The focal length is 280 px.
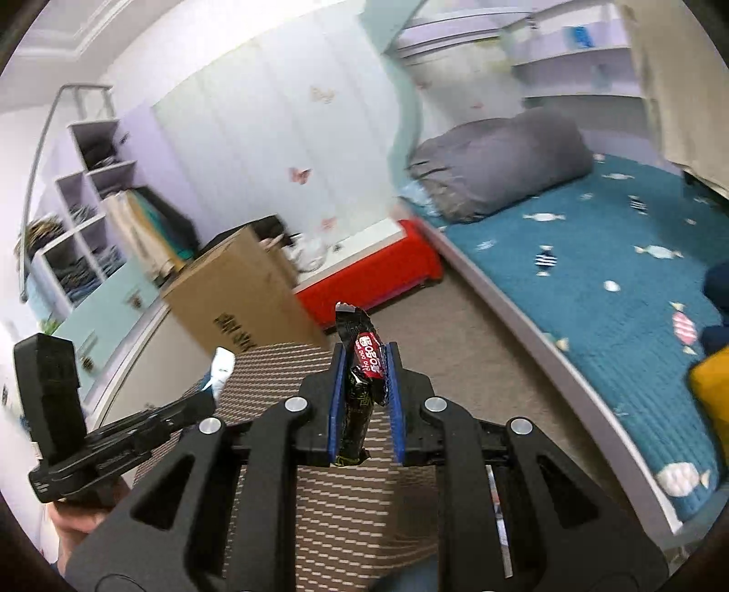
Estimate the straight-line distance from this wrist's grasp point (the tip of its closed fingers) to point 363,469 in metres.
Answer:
0.191

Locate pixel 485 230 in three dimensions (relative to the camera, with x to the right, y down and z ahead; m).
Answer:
(0.469, -0.201, 1.031)

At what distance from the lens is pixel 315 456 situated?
0.215 ft

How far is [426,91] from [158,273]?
179.3cm

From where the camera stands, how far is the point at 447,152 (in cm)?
125.0

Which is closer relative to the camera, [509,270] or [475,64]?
[509,270]

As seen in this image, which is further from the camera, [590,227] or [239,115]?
[239,115]

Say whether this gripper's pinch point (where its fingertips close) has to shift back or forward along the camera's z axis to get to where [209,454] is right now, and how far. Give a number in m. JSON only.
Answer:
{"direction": "back", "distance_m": 0.072}

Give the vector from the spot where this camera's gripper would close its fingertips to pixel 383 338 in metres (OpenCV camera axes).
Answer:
(0.092, 0.264, 1.325)

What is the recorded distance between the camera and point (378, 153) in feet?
5.089

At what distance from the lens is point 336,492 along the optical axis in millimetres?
227

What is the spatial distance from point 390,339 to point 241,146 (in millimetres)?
1389

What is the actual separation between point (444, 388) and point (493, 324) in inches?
14.86

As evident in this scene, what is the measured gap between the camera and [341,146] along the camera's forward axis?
1506 millimetres

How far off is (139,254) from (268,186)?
85.1 centimetres

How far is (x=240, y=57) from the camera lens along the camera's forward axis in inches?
44.90

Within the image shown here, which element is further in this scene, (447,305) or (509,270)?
(447,305)

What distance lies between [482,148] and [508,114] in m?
0.797

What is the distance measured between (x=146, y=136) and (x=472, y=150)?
6.109ft

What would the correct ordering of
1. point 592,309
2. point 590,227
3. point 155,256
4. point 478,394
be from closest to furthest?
point 592,309 → point 590,227 → point 478,394 → point 155,256

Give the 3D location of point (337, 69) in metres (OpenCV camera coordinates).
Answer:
(-0.162, -1.215, 1.279)

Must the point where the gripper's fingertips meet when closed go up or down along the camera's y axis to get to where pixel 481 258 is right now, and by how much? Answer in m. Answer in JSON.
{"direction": "up", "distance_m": 0.114}

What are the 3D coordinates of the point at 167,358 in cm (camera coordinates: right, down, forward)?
(-82.7, 32.4, 92.9)

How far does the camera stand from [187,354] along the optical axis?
105.0 cm

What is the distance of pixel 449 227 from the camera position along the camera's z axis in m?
1.182

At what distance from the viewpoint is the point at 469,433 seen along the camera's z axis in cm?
6.6

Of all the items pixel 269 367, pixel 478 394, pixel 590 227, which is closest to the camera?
pixel 269 367
